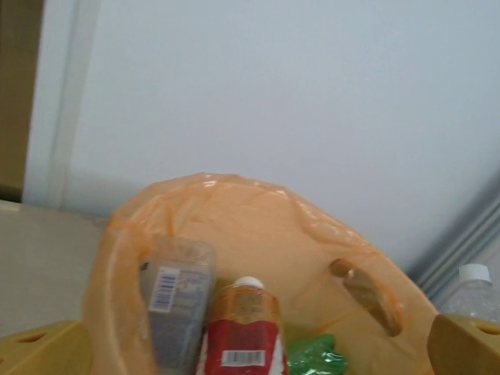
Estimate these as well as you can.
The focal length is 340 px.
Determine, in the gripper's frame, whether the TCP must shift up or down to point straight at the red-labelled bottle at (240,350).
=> down
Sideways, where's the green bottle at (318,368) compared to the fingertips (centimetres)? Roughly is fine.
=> right: 6 centimetres
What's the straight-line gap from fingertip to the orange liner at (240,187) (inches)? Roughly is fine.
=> 9 inches
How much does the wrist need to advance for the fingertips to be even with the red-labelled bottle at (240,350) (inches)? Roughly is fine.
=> 3 inches
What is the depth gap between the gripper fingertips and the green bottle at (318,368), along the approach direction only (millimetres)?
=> 143 millimetres
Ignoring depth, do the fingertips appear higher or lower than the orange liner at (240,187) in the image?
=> lower
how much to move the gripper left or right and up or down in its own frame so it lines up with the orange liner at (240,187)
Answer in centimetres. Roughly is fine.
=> left: 1 centimetre and down: 5 centimetres
